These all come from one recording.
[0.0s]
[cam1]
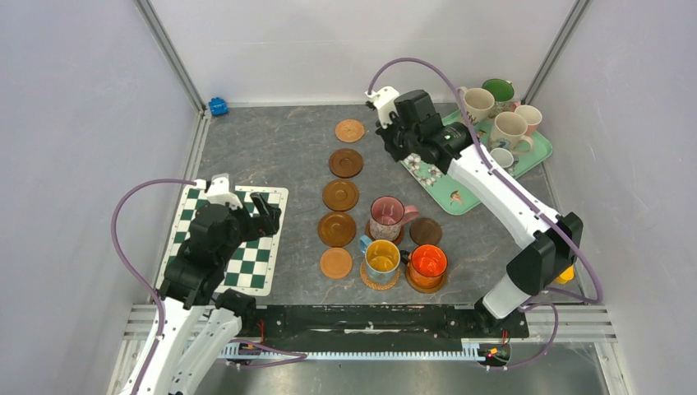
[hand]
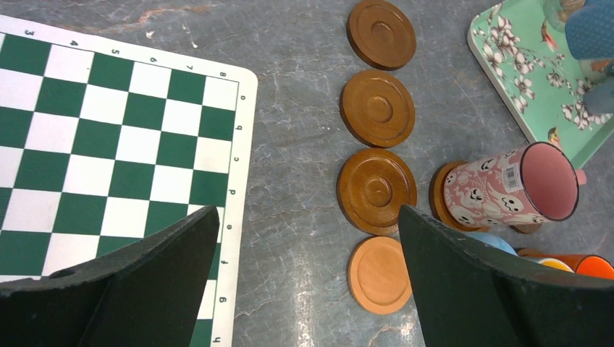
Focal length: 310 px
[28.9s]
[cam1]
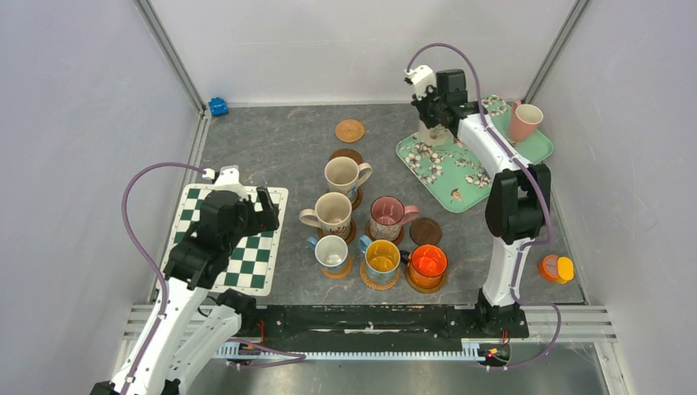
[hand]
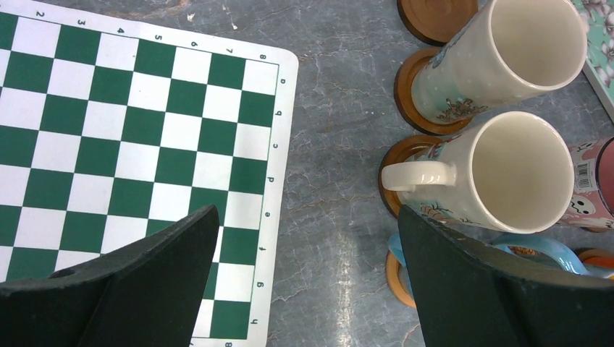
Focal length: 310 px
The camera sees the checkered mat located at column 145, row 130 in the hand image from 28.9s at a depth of 31.8 cm.
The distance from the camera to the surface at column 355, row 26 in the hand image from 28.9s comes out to 37.9 cm.
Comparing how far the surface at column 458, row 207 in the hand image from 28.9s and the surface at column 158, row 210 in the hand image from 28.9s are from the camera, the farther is the surface at column 158, row 210 in the hand image from 28.9s.
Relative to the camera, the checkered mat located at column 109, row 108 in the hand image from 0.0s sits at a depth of 31.6 cm.
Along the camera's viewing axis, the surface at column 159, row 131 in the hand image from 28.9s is 32.1 cm out.
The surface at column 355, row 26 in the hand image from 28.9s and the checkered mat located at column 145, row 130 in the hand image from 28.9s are 26.7 cm apart.
